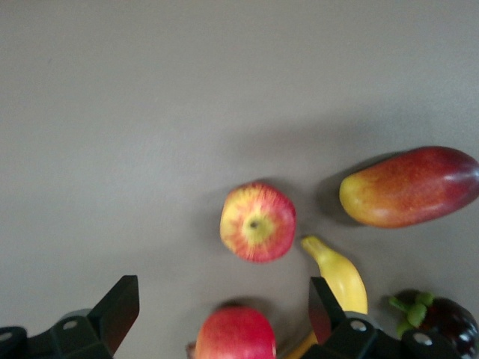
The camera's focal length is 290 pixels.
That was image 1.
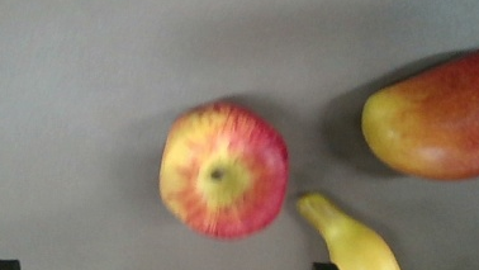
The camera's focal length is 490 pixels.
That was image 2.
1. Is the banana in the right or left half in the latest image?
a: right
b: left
a
